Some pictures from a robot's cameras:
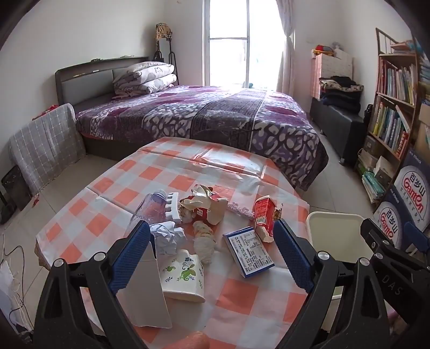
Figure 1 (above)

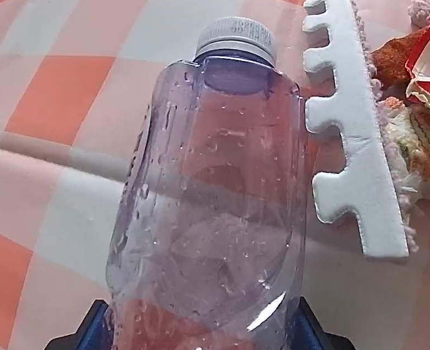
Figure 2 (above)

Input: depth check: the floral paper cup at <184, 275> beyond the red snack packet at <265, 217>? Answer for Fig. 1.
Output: No
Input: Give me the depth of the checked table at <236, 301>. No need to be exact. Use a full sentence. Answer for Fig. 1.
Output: The distance from the camera to the checked table at <236, 301> is 20 centimeters.
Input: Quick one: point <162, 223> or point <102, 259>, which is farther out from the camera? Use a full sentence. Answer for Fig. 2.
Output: When point <102, 259> and point <162, 223> are compared by camera distance, the farther is point <102, 259>.
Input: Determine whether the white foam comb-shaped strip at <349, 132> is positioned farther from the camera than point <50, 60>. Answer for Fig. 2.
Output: No
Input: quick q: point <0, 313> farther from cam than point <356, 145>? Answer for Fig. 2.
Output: Yes
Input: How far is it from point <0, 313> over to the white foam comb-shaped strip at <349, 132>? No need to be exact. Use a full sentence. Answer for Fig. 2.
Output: The distance from point <0, 313> to the white foam comb-shaped strip at <349, 132> is 18 centimeters.
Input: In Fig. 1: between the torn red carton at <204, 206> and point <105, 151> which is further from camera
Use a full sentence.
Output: Seen from the camera, of the torn red carton at <204, 206> and point <105, 151> the further one is point <105, 151>.
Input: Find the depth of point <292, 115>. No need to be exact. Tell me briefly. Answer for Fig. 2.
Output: The camera's distance to point <292, 115> comes out to 11 centimeters.
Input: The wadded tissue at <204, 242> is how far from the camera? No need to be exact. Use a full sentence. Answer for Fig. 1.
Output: Along the camera's viewing axis, the wadded tissue at <204, 242> is 27 centimeters out.
